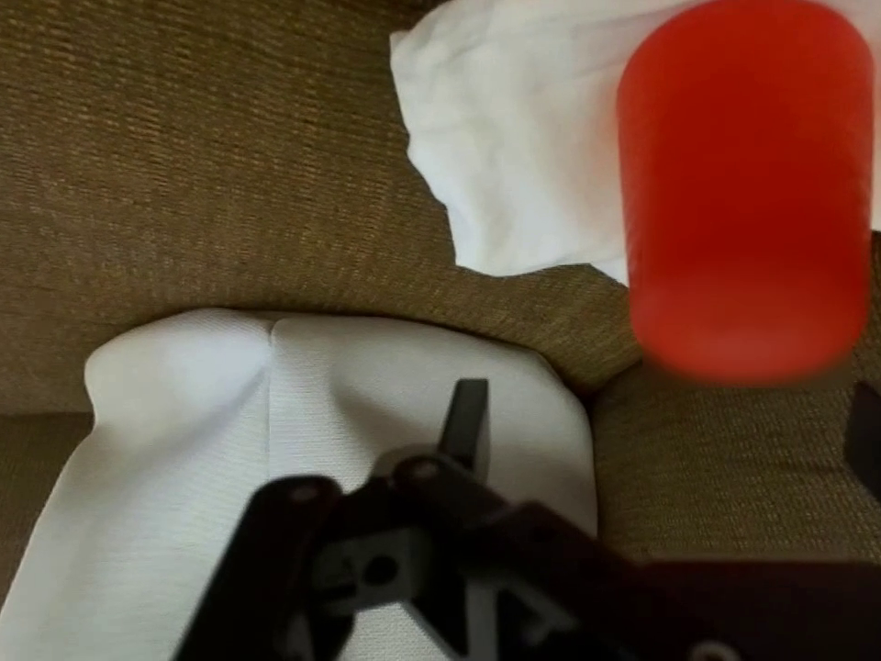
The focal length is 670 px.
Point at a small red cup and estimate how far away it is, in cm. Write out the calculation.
Position in the image: (743, 108)
Opposite edges: (623, 192), (870, 192)
Size in the image = 870 − 623 = 247 px
Physical size ≈ 6.2 cm
Depth = focal length × physical size / size in the image = 670 × 6.2 / 247 = 16.8 cm
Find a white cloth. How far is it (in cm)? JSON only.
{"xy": [507, 65], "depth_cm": 20.4}
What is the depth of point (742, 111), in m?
0.164
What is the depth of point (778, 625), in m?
0.084
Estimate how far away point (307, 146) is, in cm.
25.8
